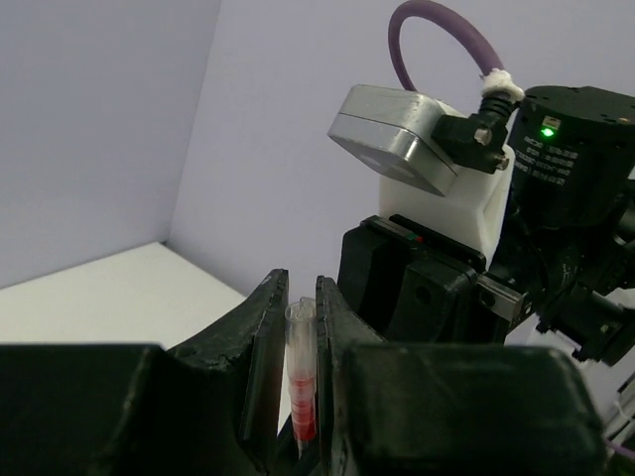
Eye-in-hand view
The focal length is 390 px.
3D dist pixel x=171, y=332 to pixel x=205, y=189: 40.0 centimeters
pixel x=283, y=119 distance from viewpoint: 79.8 centimeters
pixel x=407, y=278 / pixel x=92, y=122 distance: 69.2 centimeters
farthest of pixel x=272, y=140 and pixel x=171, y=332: pixel x=272, y=140
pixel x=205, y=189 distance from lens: 93.2 centimeters
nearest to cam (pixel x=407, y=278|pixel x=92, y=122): pixel x=407, y=278
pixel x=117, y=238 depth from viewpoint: 85.4 centimeters
